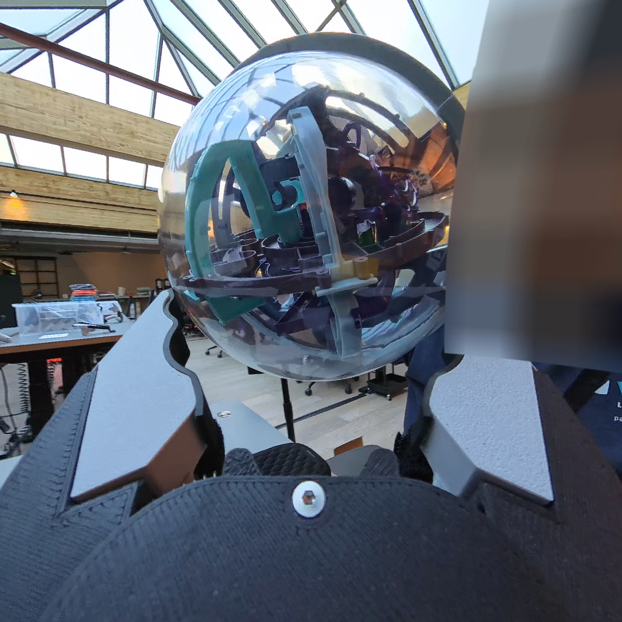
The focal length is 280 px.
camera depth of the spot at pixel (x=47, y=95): 3.18 m
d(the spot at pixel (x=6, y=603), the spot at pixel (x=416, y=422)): 0.08 m
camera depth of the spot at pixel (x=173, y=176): 0.11 m
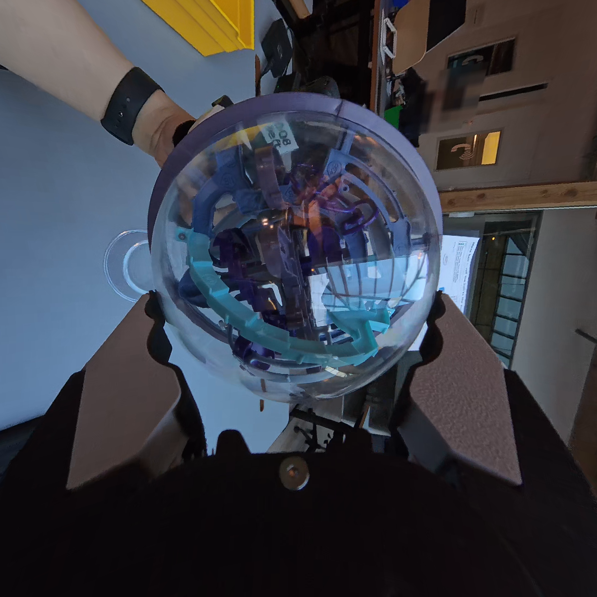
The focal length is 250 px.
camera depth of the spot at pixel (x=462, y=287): 0.65 m
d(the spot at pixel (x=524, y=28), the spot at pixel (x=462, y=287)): 4.97 m
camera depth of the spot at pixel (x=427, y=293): 0.11 m
